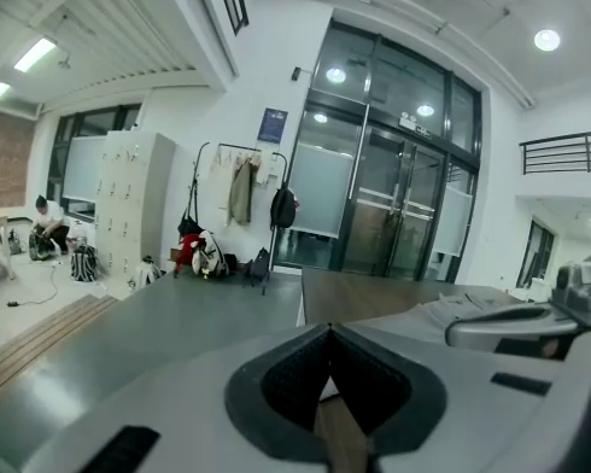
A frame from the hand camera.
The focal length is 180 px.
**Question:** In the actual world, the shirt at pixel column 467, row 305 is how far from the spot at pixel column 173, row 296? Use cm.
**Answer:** 205.4cm

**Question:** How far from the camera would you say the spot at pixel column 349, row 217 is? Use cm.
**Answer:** 252.8cm

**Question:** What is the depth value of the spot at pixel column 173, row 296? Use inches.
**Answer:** 59.8in

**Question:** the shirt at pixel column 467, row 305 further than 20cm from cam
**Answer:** Yes

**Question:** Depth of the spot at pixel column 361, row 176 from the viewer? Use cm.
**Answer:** 246.3cm

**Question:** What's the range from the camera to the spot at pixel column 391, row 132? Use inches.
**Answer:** 91.6in

